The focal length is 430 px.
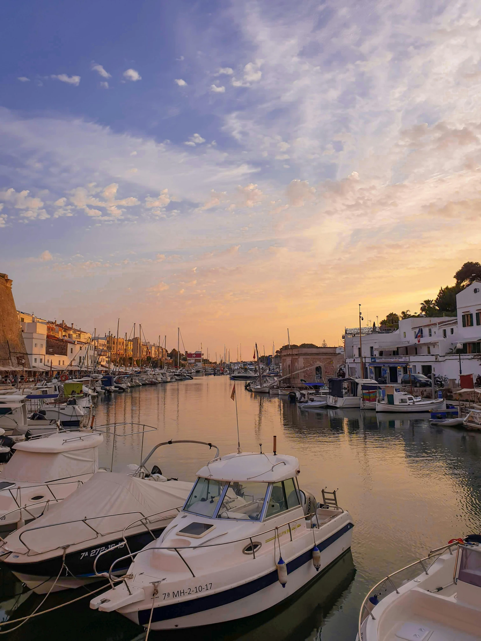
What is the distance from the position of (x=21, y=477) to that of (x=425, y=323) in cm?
5655

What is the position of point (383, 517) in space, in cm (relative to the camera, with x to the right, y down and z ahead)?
(480, 658, 1435)

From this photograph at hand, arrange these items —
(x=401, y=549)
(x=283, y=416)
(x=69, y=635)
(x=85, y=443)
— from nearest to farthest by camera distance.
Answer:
(x=69, y=635) → (x=401, y=549) → (x=85, y=443) → (x=283, y=416)

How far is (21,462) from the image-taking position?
1295 cm

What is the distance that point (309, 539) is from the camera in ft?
30.4

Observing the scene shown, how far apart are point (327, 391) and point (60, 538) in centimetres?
5240

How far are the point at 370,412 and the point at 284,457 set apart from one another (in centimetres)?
3567

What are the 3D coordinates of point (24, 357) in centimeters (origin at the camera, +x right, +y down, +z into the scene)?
(-3464, 592, 6888)

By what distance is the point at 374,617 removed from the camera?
5992mm

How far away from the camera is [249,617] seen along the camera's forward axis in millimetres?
7902

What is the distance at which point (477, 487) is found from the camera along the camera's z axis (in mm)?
17672

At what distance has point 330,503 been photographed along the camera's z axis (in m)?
13.5

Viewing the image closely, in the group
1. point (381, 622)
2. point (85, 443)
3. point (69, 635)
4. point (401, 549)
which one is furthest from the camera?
point (85, 443)

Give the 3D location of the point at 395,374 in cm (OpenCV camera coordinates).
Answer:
(2114, 740, 5853)

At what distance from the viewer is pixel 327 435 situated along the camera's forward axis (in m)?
31.7

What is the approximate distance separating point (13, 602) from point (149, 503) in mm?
3468

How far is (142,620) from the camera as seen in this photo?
22.4ft

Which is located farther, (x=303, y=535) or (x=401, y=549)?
(x=401, y=549)

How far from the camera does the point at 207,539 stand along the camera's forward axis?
7.95 metres

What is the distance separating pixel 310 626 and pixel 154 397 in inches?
2337

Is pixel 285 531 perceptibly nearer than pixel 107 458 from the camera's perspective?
Yes

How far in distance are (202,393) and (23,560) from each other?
67831 millimetres

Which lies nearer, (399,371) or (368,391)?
(368,391)
